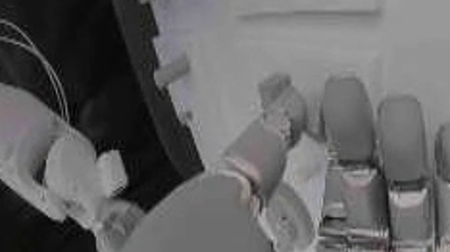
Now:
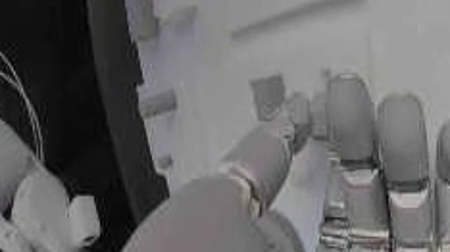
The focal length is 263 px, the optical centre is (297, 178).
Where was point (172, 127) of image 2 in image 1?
[188, 88]
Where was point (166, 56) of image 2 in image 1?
[177, 16]
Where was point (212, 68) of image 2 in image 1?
[222, 42]
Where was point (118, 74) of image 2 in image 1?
[134, 19]
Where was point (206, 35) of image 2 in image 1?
[214, 8]
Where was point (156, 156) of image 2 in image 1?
[178, 108]
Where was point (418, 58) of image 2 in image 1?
[429, 96]
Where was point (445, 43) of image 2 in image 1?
out of view
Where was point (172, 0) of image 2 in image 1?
out of view
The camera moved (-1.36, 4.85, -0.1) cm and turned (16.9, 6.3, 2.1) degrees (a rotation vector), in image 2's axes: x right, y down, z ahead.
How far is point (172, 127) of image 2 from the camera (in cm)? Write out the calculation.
In image 1: (188, 88)
Lens distortion: too large to triangulate
Estimated depth ≈ 26.7 cm
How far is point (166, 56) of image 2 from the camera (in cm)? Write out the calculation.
In image 1: (177, 16)
Lens distortion: too large to triangulate
Estimated depth ≈ 25.4 cm
